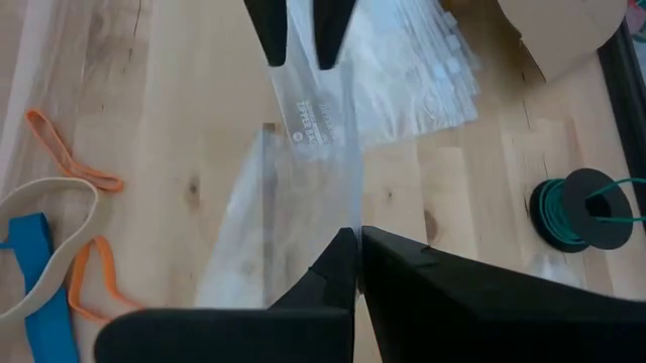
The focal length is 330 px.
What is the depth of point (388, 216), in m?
0.264
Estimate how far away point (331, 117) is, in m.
0.274
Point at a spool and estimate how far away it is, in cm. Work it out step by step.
Location: (586, 206)
Endpoints: (568, 175), (591, 245)
Apparent span = √((591 − 568)² + (245 − 175)²) = 74 px
Real span ≈ 5.7 cm
Depth = focal length × real span ÷ apparent span = 330 × 5.7 ÷ 74 = 25.4 cm
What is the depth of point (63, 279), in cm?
20.6
